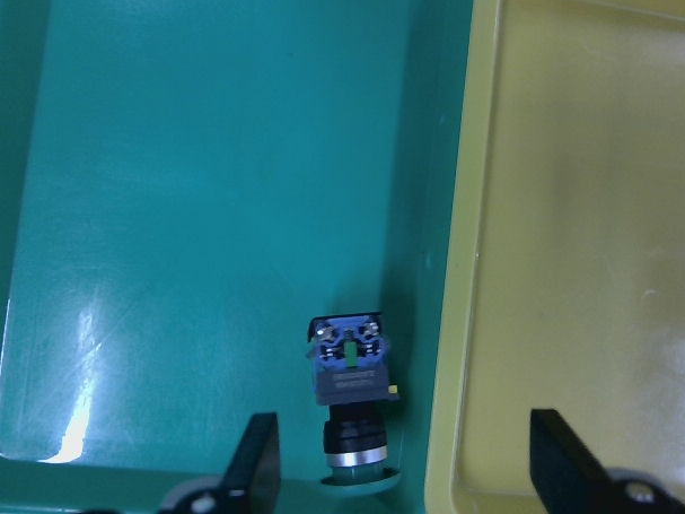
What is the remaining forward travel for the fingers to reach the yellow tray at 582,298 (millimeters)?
About 141 millimeters, forward only.
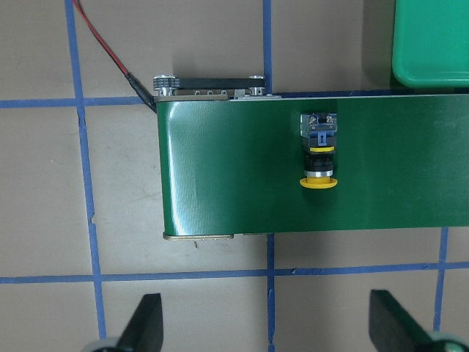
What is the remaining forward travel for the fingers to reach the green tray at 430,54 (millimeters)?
About 283 millimeters, forward only.
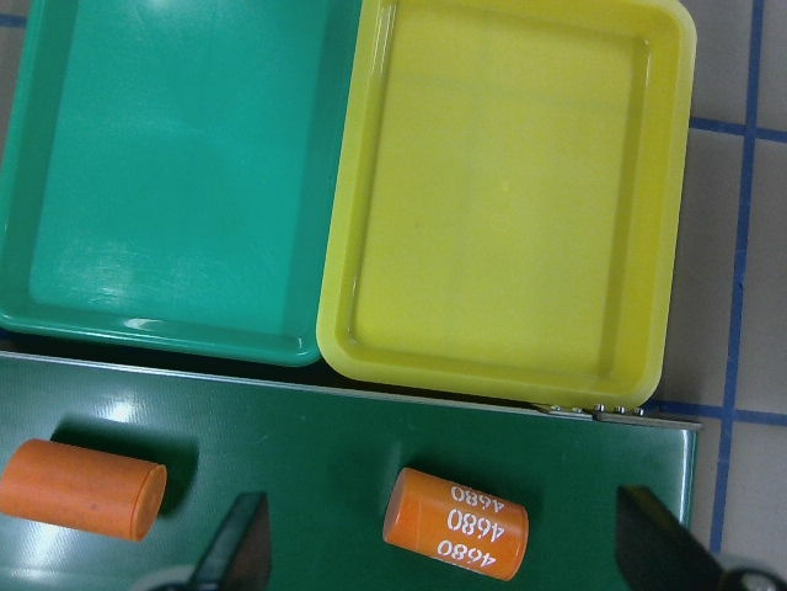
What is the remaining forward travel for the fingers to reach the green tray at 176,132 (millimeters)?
About 296 millimeters, forward only.
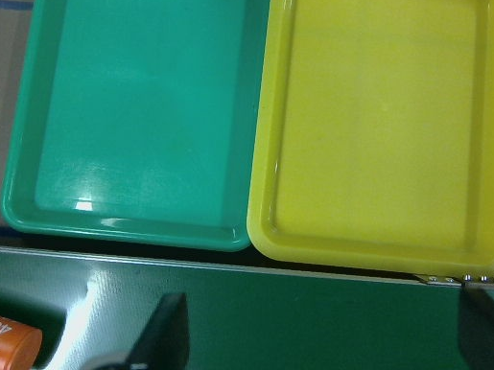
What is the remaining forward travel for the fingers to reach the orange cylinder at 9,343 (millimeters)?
About 173 millimeters, forward only.
